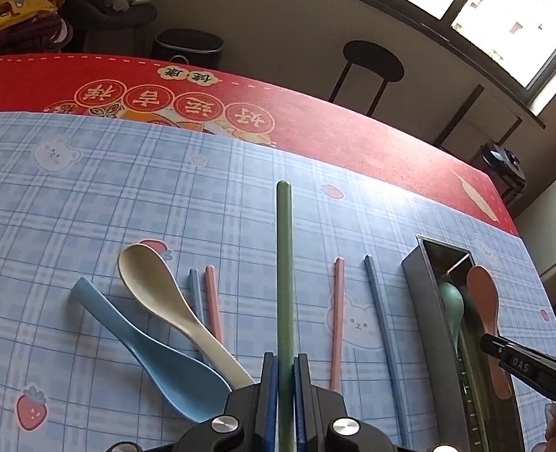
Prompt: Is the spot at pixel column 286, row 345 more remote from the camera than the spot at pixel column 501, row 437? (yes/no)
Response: No.

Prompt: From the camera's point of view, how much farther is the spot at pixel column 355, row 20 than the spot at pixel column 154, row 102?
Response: About 630 mm.

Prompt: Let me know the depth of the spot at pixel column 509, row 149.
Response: About 1434 mm.

